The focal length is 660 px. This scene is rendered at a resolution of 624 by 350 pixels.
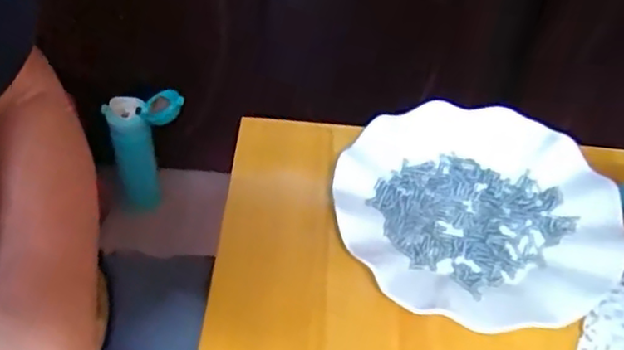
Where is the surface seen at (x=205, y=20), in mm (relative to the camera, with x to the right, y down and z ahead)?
(-150, -218, 925)

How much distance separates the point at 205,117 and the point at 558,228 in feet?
2.250

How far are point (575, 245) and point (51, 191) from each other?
13.16 inches

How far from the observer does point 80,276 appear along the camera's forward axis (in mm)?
339

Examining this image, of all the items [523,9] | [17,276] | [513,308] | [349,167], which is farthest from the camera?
[523,9]

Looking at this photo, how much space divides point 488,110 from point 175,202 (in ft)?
2.196

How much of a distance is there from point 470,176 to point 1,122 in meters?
0.324

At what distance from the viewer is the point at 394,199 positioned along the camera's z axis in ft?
1.559

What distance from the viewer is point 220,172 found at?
1.116m

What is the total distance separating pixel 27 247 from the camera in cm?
33.8

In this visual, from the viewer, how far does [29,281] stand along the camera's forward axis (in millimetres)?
326

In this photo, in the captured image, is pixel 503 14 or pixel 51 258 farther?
pixel 503 14

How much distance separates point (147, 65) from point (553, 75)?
1.887 ft

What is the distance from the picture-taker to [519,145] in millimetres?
508

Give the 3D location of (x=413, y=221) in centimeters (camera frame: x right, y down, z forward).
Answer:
(6.7, 3.2, 46.8)

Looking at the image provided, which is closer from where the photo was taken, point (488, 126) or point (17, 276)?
point (17, 276)

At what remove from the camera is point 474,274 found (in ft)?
1.473

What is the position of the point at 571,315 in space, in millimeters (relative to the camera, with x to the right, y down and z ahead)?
(150, 83, 416)

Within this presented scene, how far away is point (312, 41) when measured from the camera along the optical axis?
3.004 feet

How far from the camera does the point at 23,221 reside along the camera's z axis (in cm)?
34.5

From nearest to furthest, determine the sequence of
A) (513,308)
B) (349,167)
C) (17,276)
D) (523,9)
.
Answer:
(17,276), (513,308), (349,167), (523,9)

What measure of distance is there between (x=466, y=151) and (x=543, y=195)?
0.198ft

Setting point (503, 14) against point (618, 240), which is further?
point (503, 14)
